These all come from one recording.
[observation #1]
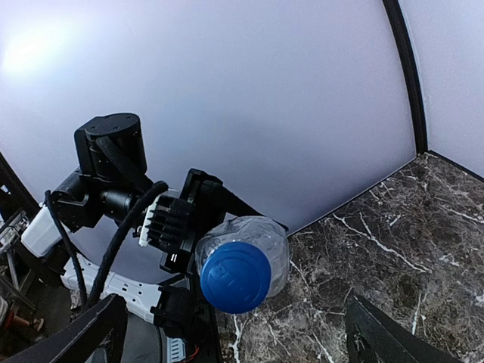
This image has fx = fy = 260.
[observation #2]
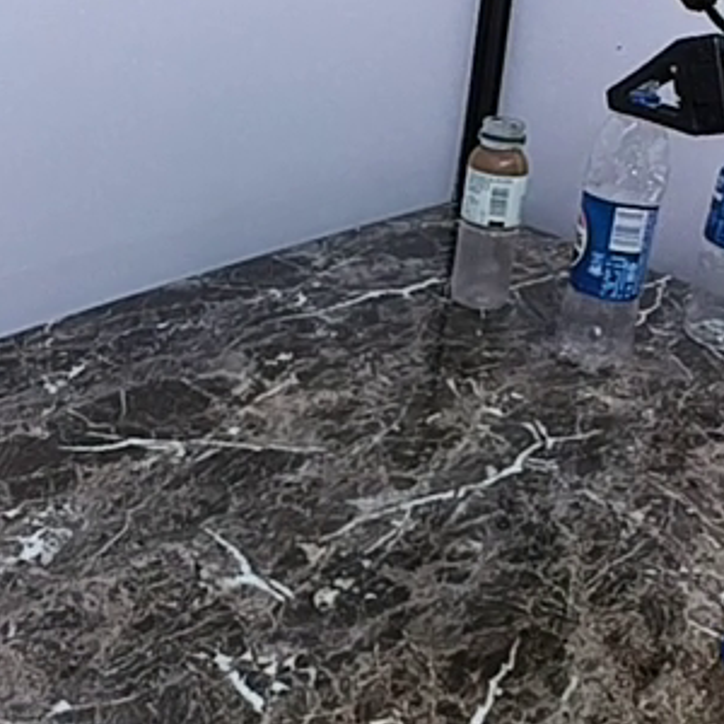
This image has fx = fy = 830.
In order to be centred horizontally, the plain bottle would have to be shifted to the left.
